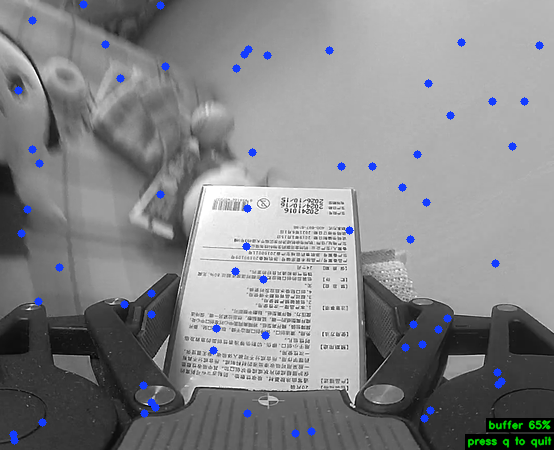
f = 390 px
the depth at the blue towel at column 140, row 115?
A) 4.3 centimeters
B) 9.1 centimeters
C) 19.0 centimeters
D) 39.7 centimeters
D) 39.7 centimeters

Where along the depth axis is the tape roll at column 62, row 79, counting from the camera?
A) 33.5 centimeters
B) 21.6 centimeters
A) 33.5 centimeters

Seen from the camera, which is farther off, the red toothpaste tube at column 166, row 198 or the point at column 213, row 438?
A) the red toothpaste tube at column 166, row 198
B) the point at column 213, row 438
A) the red toothpaste tube at column 166, row 198

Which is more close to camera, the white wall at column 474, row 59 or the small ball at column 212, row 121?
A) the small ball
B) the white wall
B) the white wall

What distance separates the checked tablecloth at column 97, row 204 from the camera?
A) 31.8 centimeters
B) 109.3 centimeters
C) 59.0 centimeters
A) 31.8 centimeters

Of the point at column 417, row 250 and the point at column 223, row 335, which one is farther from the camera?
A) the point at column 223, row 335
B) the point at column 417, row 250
B) the point at column 417, row 250

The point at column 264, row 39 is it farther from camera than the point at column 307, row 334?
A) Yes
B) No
A) Yes

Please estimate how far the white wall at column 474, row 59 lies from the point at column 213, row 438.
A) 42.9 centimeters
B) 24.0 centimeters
A) 42.9 centimeters

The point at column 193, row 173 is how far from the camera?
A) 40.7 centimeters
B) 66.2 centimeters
A) 40.7 centimeters

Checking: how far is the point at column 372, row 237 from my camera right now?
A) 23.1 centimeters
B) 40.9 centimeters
B) 40.9 centimeters

